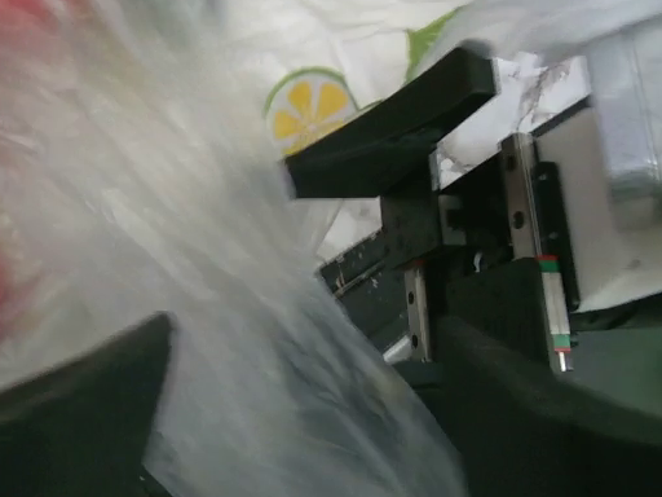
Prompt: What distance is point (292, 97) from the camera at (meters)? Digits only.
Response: 0.379

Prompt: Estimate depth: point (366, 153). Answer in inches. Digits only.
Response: 7.9

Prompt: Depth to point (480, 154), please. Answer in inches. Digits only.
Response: 19.4

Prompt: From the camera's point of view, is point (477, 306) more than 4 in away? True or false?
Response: True

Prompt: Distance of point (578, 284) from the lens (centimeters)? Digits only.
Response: 15.3

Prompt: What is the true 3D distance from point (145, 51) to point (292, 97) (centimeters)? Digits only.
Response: 10.7

